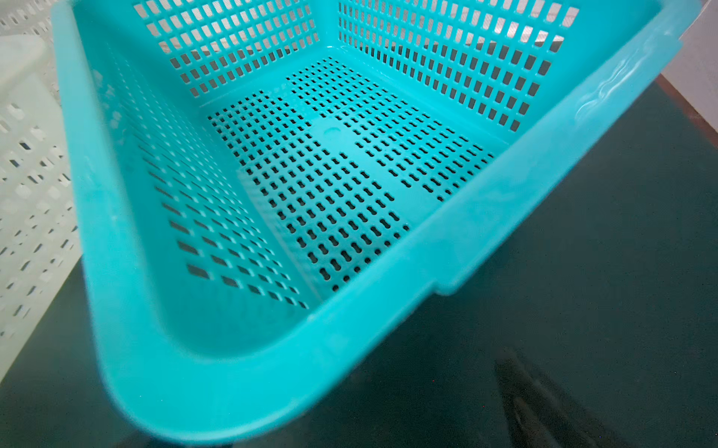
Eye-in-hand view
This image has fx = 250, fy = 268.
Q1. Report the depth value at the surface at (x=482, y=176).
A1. Roughly 7.7 cm

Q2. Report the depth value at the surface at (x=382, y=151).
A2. Roughly 23.2 cm

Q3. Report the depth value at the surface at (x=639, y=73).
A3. Roughly 10.0 cm

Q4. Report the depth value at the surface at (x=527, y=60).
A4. Roughly 19.2 cm

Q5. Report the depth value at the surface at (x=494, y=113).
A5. Roughly 23.0 cm

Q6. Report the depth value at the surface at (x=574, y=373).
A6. Roughly 13.5 cm

